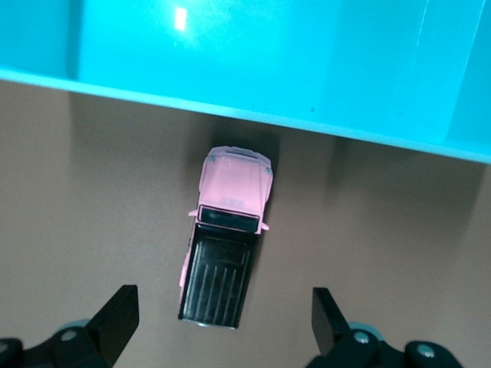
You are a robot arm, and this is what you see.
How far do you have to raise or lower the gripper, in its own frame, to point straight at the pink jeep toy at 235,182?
57 millimetres up
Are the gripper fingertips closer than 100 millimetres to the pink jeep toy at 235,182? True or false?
True
